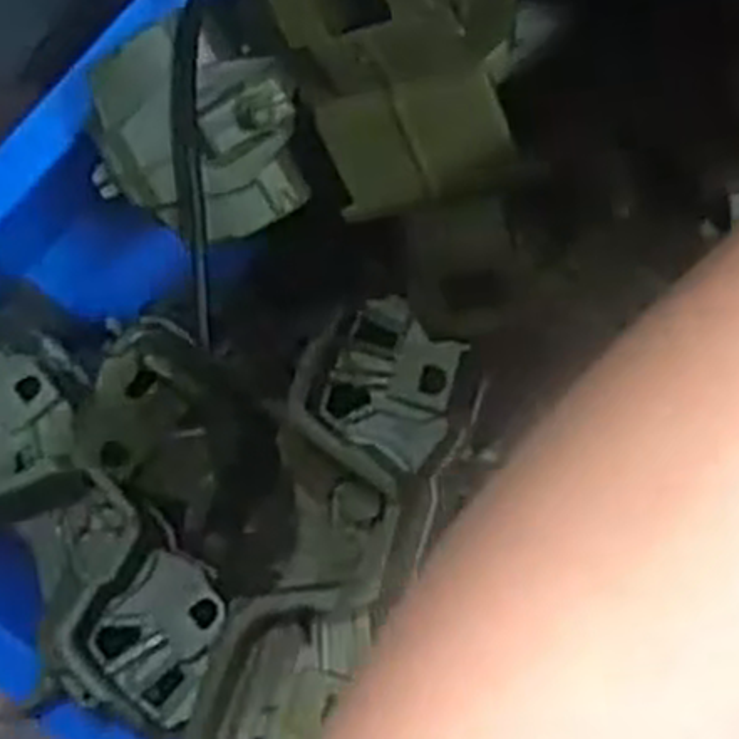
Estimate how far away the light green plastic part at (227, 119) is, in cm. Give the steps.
Opposite edges: (176, 15), (177, 234)
Physical size: about 7.5 cm
Size in pixels = sqrt((177 - 176)^2 + (234 - 15)^2) = 219 px
Focal length: about 1270 px
Depth = focal length * physical size / size in pixels = 1270 * 7.5 / 219 = 43.5 cm
